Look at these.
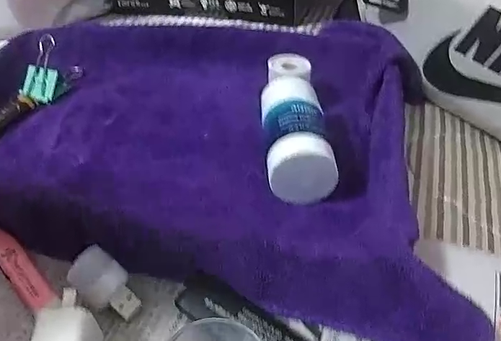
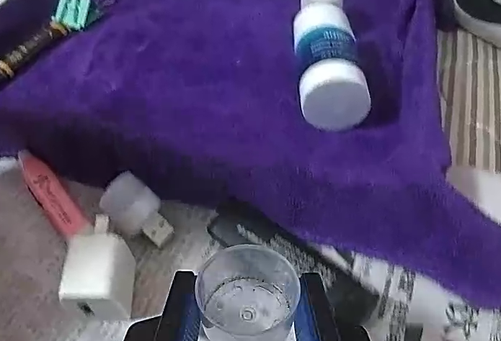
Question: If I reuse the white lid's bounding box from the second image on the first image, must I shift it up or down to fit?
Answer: down

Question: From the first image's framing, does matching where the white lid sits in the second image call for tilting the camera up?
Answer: no

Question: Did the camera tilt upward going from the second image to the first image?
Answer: yes

